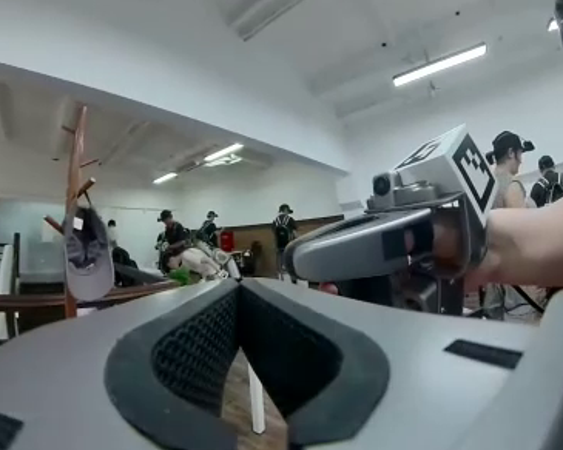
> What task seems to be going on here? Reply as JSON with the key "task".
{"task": "handling a cap at a wooden stand with hand-held grippers, though whether it is being hung up or taken off is unclear"}
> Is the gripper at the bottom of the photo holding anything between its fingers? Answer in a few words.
Nothing clearly visible
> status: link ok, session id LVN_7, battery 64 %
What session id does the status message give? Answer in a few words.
LVN_7
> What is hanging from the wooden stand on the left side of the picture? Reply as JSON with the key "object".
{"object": "grey cap"}
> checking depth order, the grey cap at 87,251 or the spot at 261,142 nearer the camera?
The grey cap at 87,251.
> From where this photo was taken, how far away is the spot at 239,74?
196 cm.
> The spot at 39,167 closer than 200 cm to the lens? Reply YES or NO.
NO.
